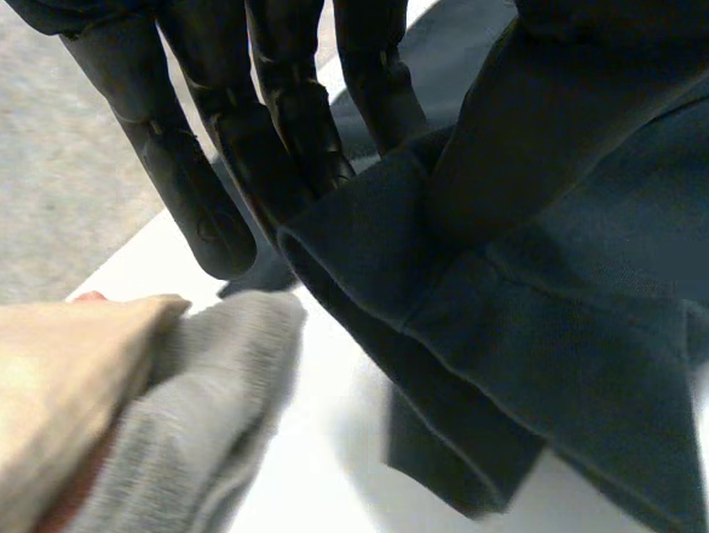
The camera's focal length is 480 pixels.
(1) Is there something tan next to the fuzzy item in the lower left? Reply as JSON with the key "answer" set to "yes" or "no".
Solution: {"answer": "yes"}
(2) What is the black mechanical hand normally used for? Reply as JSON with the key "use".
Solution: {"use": "gripping and handling objects"}
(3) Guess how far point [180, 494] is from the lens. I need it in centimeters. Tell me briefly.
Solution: Point [180, 494] has a depth from the camera of 18.4 centimetres.
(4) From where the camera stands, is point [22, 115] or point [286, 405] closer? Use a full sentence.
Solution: Comparing how far point [22, 115] and point [286, 405] are from the camera, the nearer is point [286, 405].
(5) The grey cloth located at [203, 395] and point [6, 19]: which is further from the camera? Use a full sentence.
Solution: Of the two, the grey cloth located at [203, 395] and point [6, 19], the farther is point [6, 19].
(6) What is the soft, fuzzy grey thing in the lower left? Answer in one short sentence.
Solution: It is a piece of grey cloth.
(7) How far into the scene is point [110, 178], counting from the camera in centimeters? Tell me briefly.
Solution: The scene depth at point [110, 178] is 64.6 centimetres.
